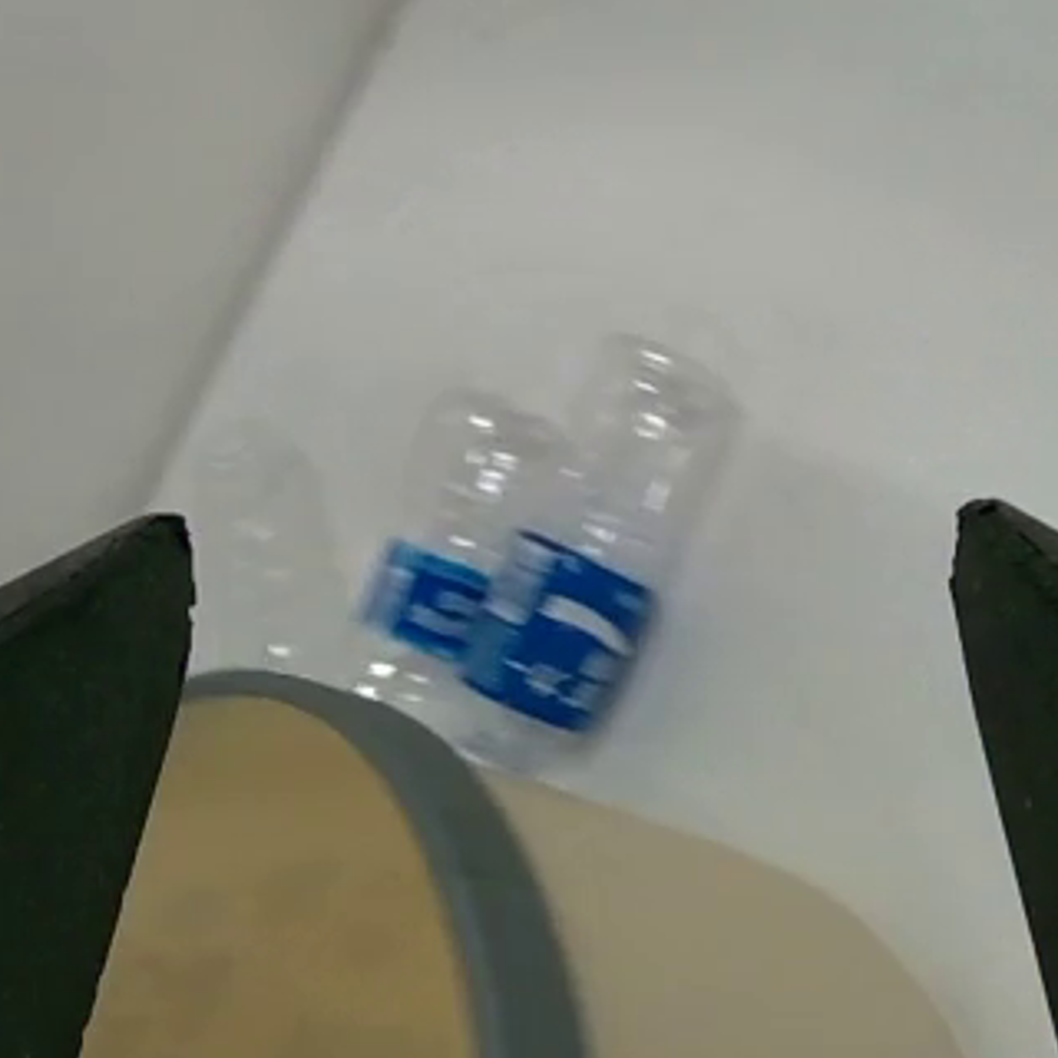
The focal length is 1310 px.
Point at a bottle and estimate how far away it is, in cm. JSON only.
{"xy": [570, 606], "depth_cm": 53.5}
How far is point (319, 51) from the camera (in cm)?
90.6
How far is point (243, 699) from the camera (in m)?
0.316
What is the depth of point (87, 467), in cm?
85.3
